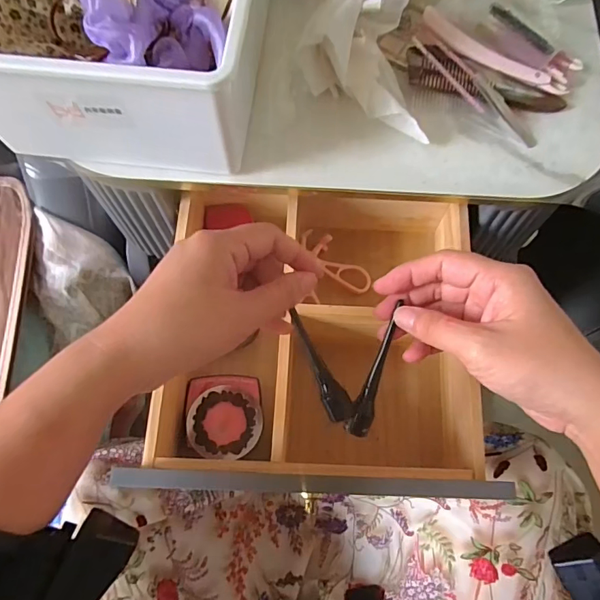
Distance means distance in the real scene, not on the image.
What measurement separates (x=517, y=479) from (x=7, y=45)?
0.551m

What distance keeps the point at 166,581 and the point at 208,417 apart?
172mm

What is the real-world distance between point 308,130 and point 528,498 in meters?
0.402

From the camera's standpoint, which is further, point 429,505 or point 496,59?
point 429,505

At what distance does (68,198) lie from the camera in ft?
1.819

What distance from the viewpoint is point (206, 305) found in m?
0.241

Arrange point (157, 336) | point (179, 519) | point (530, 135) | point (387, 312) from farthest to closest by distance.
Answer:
point (179, 519) > point (530, 135) > point (387, 312) > point (157, 336)

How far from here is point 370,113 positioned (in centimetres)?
38.8

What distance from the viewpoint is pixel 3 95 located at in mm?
326

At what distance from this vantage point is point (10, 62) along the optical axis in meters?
0.300

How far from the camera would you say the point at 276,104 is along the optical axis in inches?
16.08

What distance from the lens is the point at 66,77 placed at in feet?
1.012

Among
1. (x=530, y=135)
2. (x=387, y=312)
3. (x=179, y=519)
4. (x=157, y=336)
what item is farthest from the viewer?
(x=179, y=519)

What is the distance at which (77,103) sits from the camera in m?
0.323

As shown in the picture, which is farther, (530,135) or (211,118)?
(530,135)

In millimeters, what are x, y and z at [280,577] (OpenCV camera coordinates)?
(-21, 312, 486)

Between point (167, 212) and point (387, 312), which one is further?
point (167, 212)

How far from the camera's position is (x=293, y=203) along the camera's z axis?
42.1 centimetres

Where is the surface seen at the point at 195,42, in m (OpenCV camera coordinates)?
(-0.068, -0.169, 0.325)

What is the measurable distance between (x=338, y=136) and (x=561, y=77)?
8.01 inches

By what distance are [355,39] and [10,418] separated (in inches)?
13.57

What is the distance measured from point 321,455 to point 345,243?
223 mm

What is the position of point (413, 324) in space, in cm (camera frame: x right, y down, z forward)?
(7.0, 1.6, 27.7)
